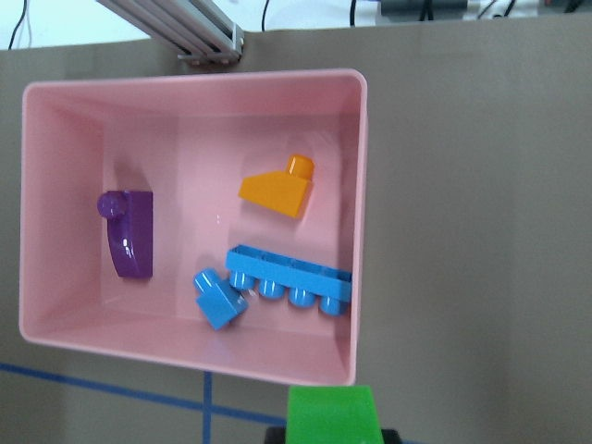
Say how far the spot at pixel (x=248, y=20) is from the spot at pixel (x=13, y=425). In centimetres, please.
It's about 60.3 cm.
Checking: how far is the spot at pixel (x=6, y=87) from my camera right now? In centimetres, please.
It's roughly 53.5 cm from the lens.
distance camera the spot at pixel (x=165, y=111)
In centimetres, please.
45.8 cm, roughly.
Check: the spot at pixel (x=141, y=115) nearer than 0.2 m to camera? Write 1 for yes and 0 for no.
0
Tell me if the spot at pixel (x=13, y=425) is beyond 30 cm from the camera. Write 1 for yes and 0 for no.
1
